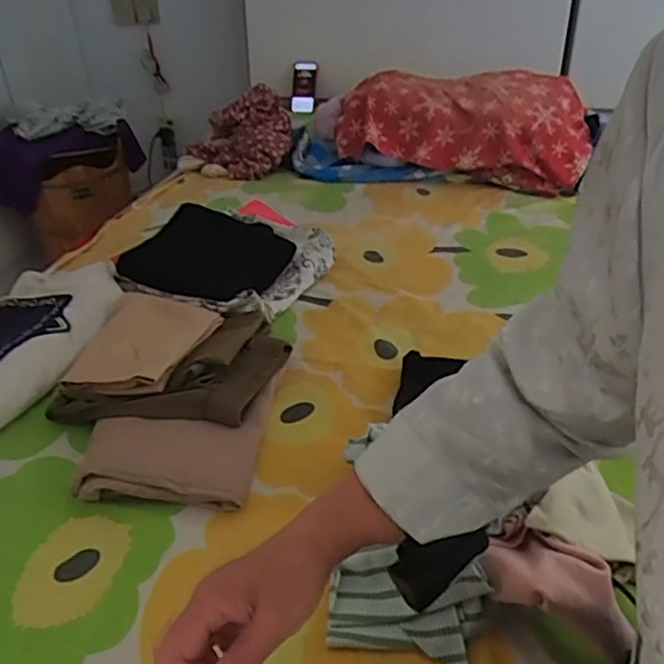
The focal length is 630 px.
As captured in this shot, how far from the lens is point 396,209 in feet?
4.675

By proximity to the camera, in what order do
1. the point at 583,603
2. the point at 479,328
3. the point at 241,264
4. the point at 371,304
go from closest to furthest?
1. the point at 583,603
2. the point at 479,328
3. the point at 371,304
4. the point at 241,264

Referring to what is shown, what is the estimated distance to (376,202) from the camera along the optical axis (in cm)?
146.7

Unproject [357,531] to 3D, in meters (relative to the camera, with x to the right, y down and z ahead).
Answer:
(0.017, 0.130, 0.411)

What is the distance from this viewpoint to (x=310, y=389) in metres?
0.900

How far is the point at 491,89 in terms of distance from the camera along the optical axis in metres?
1.481

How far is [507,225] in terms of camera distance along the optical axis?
132.0cm

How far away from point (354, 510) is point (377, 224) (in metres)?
1.004

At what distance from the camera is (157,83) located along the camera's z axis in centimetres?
248.4

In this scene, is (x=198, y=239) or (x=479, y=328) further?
(x=198, y=239)

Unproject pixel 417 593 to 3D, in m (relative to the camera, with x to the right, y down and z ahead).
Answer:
(0.058, 0.177, 0.427)

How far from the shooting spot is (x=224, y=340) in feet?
2.989

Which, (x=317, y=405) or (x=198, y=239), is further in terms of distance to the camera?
(x=198, y=239)

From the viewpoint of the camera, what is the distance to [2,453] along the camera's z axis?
2.593 ft

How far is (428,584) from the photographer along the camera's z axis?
43.0cm

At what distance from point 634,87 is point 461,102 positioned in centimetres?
133.5

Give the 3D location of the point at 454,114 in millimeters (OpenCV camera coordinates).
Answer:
(288, -511, 1483)

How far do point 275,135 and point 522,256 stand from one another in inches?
28.96

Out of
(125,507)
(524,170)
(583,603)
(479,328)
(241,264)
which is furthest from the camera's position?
(524,170)

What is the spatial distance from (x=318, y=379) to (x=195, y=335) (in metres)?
0.193

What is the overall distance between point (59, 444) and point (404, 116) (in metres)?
1.112

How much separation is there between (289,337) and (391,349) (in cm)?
18.0

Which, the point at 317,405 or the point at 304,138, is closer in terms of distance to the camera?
the point at 317,405
